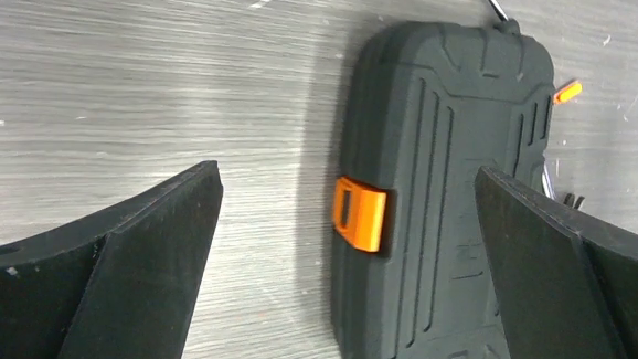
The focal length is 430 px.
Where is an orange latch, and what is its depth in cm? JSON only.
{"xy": [359, 204], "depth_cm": 26.2}
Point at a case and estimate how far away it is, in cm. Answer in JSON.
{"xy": [449, 99], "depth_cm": 26.4}
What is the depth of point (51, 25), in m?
0.23
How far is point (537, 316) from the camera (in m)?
0.10
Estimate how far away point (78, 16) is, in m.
0.23
